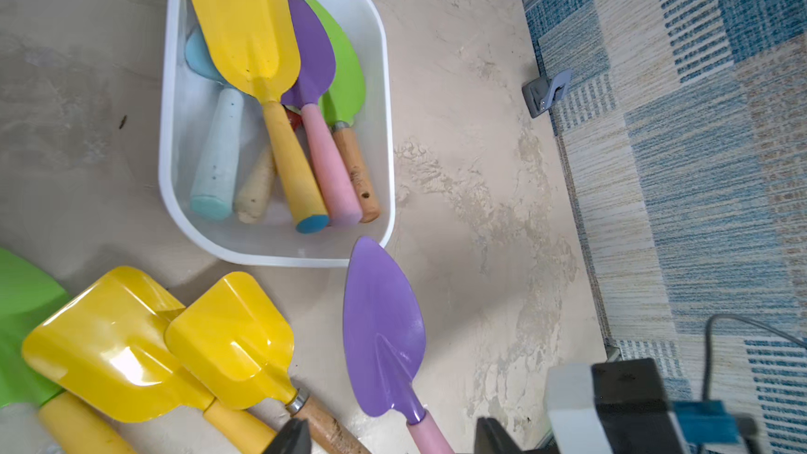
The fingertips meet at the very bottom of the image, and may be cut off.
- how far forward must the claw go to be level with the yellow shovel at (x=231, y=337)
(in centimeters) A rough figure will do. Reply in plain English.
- The gripper's remaining advance to be level with the yellow shovel at (x=231, y=337) is 10 cm.
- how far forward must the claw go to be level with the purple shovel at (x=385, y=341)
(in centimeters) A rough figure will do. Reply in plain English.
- The gripper's remaining advance to be level with the purple shovel at (x=385, y=341) is 8 cm.
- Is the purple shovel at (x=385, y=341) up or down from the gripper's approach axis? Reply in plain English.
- In the gripper's frame, pointing straight at the purple shovel at (x=385, y=341) requires the gripper to move down.
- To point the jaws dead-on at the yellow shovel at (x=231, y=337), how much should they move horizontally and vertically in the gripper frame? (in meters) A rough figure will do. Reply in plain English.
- To center the yellow shovel at (x=231, y=337) on the tool axis, the gripper moves 0.11 m to the left and 0.05 m down.
